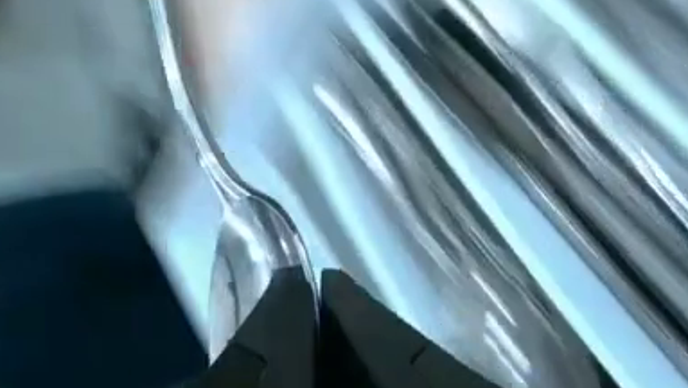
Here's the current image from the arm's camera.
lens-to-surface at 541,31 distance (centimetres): 23
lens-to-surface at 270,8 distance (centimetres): 36
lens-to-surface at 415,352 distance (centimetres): 7
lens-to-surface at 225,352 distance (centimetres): 7
